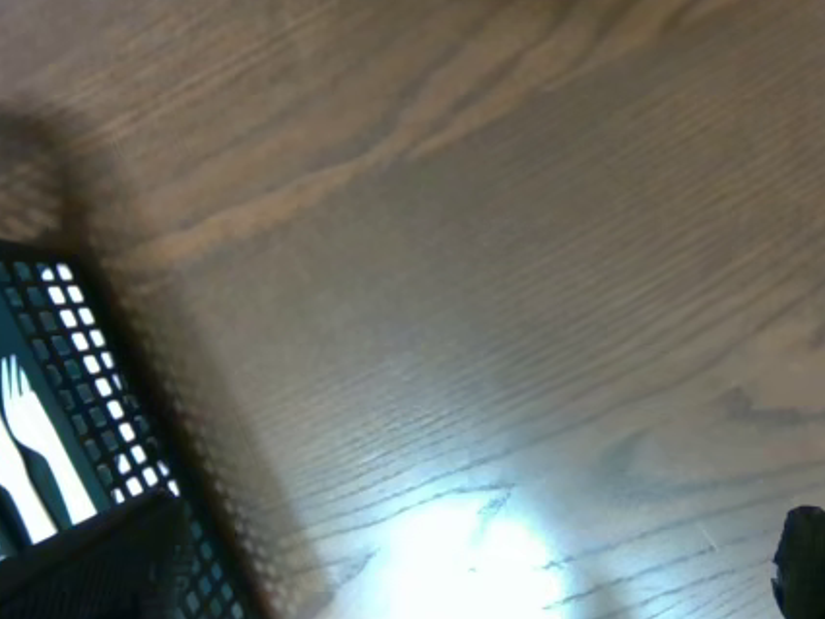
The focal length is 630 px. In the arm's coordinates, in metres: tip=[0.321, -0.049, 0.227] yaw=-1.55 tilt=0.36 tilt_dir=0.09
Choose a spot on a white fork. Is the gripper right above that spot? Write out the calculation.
White fork: pixel (32, 427)
Spot straight below the gripper: (490, 352)
Gap right in the image ≈ -0.244 m
Gap up in the image ≈ -0.042 m
Image right, in the arm's axes = (cos(yaw), sin(yaw)) = (cos(-1.55), sin(-1.55)) = (0.021, -1.000)
Image up, in the arm's axes = (-sin(yaw), cos(yaw)) = (1.000, 0.021)
Move = gap right × image right + gap up × image up = -0.244 × (0.021, -1.000) + (-0.042) × (1.000, 0.021) = (-0.047, 0.243) m
New position = tip + move = (0.321, -0.049) + (-0.047, 0.243) = (0.274, 0.194) m
Distance to move = √((-0.047)² + 0.243²) = 0.248 m
Lined up (within 0.02 m)? 0.248 ≥ 0.02, so no
